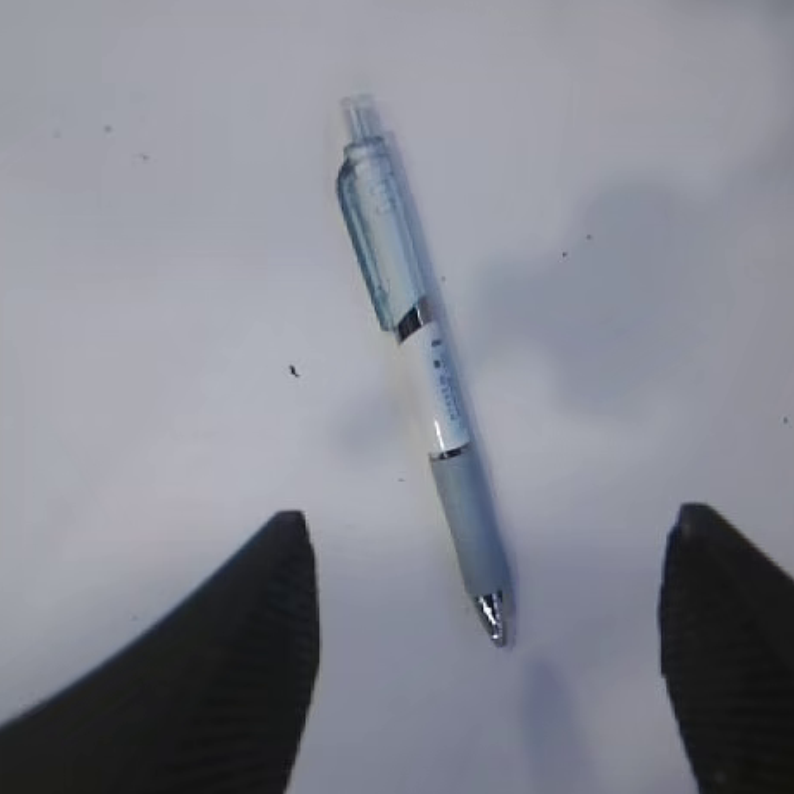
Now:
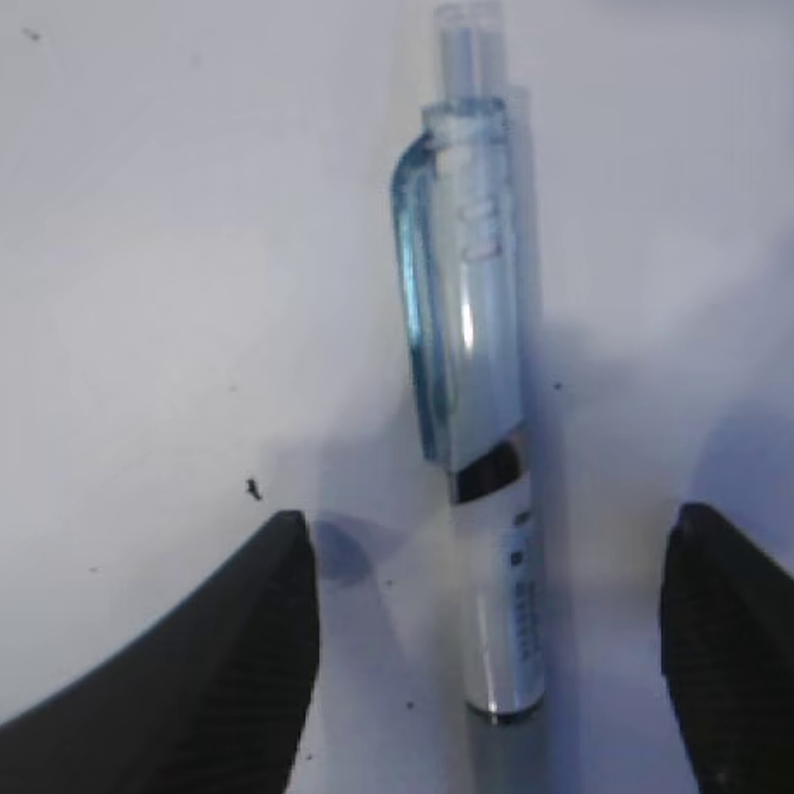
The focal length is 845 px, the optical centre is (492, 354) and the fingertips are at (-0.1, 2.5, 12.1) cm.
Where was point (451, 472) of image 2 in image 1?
[394, 327]
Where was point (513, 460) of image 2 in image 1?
[424, 313]
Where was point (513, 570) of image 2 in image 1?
[436, 370]
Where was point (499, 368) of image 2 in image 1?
[407, 269]
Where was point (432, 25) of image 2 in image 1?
[340, 108]
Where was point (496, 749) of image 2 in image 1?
[448, 475]
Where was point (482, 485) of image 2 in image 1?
[410, 329]
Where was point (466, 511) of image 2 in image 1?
[405, 345]
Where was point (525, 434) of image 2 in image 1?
[429, 301]
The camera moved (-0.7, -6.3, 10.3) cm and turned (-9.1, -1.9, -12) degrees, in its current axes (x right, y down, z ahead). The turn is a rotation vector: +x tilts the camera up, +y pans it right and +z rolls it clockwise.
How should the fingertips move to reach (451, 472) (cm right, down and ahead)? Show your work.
Match in image 1: (394, 327)
Lens distortion: small
Corrected for the turn = (394, 327) rotated by (9.1, 1.9, 12) degrees = (443, 175)
Shift in y = 175 - 472 = -297 px
Pixels from centre = 175 - 354 = -179 px
Depth = (focal length · move down - pixels from centre · move ahead) / shift = (845 · (-6.3) - (-179) · 10.3) / (-297) = (-5323.5 - (-1843.7)) / (-297) = -3479.8 / (-297) = 11.7 cm
Right of the camera = (x - centre x) · depth / focal length = (451 - 492) · 11.7 / 845 = -0.6 cm
Down from the camera = (y - centre y) · depth / focal length = (472 - 354) · 11.7 / 845 = 1.6 cm
Offset = (right, down, depth) - fingertips = (-0.6, 1.6, 11.7) - (-0.1, 2.5, 12.1) = (-0.5, -0.9, -0.4) cm
Is that point where the fingertips would close? maybe
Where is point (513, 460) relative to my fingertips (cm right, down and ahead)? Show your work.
Match in image 1: (424, 313)
Lens distortion: small
Corrected for the turn = (424, 313) rotated by (9.1, 1.9, 12) degrees = (475, 167)
Shift in y = 167 - 460 = -293 px
Pixels from centre = 167 - 354 = -187 px
Depth = (focal length · move down - pixels from centre · move ahead) / shift = (845 · (-6.3) - (-187) · 10.3) / (-293) = (-5323.5 - (-1926.1)) / (-293) = -3397.4 / (-293) = 11.6 cm
Right of the camera = (x - centre x) · depth / focal length = (513 - 492) · 11.6 / 845 = 0.3 cm
Down from the camera = (y - centre y) · depth / focal length = (460 - 354) · 11.6 / 845 = 1.5 cm
Offset = (right, down, depth) - fingertips = (0.3, 1.5, 11.6) - (-0.1, 2.5, 12.1) = (0.4, -1.0, -0.5) cm
Is that point where the fingertips would close? maybe
